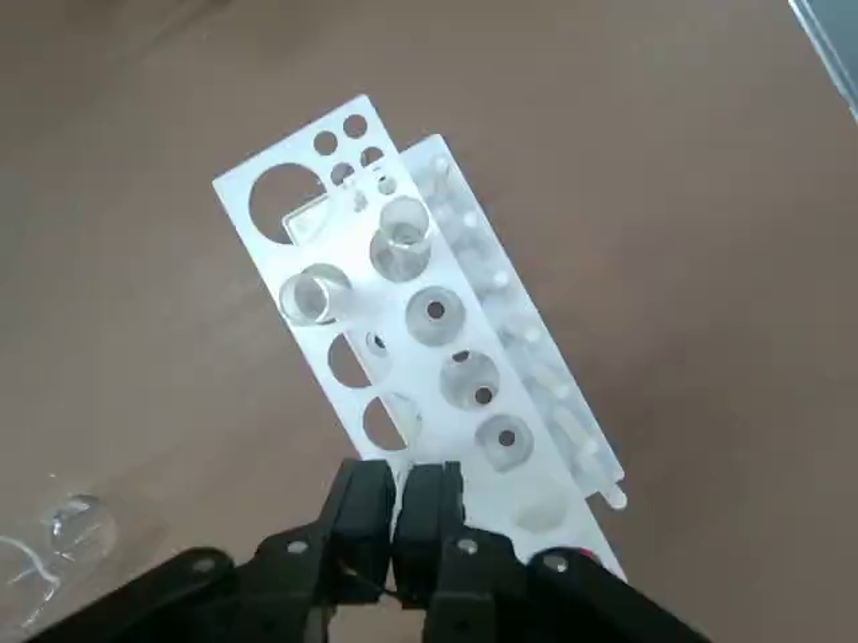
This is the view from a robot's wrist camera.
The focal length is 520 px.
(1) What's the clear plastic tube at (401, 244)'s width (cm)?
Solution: 2 centimetres
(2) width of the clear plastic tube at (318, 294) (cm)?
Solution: 3 centimetres
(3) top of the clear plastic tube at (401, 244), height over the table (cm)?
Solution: 10 centimetres
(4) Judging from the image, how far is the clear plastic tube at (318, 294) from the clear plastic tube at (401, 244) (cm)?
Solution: 4 centimetres
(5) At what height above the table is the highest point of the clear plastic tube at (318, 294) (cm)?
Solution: 10 centimetres
